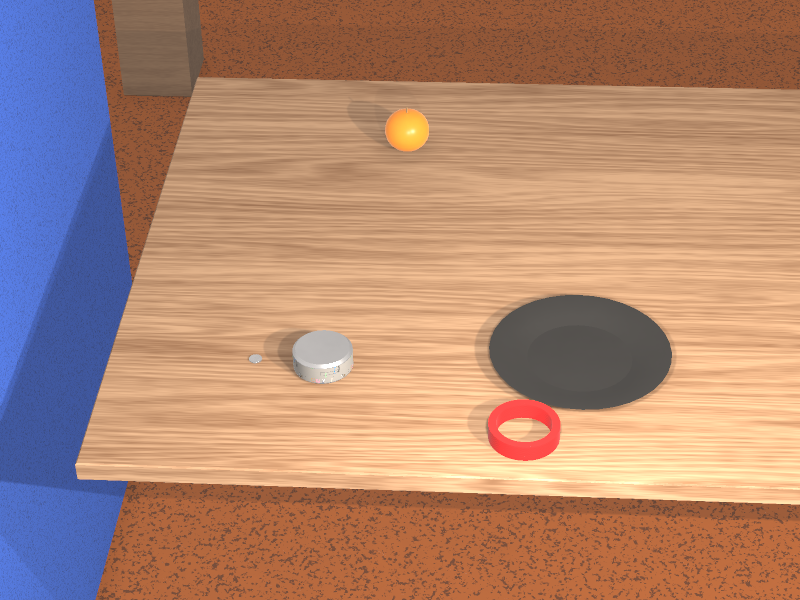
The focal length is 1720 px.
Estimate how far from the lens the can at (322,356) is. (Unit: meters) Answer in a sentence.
The can at (322,356) appears at a camera distance of 2.41 m.
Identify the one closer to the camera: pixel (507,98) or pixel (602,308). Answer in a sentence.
Between pixel (602,308) and pixel (507,98), the nearer to the camera turns out to be pixel (602,308).
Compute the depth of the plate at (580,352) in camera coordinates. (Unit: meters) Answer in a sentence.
From where the picture was taken, the plate at (580,352) is about 2.45 m away.
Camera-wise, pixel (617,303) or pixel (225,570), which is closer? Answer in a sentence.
In the depth comparison of pixel (617,303) and pixel (225,570), the closer one is pixel (617,303).
